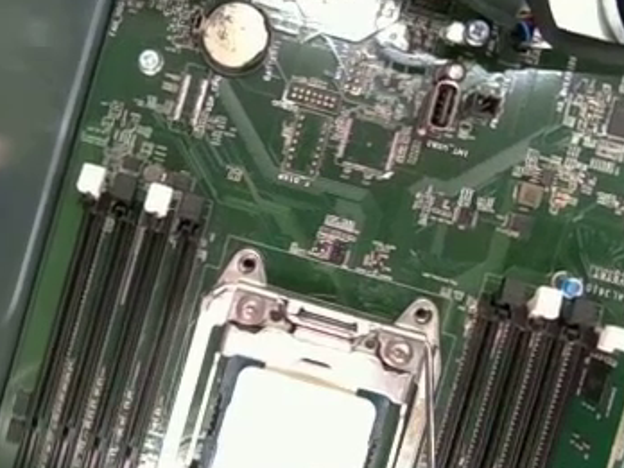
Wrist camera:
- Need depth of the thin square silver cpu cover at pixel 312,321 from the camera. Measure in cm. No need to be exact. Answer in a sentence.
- I'd estimate 22 centimeters.
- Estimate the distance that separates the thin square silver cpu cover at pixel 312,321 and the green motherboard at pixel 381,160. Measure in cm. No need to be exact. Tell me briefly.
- About 5 centimeters apart.
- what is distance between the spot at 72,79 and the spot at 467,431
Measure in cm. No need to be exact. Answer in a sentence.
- It comes to 16 centimeters.
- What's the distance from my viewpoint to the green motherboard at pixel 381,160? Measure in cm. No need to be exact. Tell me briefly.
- Somewhere near 22 centimeters.
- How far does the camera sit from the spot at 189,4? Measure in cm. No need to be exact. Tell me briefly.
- Approximately 22 centimeters.
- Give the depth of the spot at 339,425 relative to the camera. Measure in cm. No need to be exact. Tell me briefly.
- Somewhere near 21 centimeters.
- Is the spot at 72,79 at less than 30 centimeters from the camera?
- Yep
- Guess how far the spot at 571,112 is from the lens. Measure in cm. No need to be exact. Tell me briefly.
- 22 centimeters from the camera.
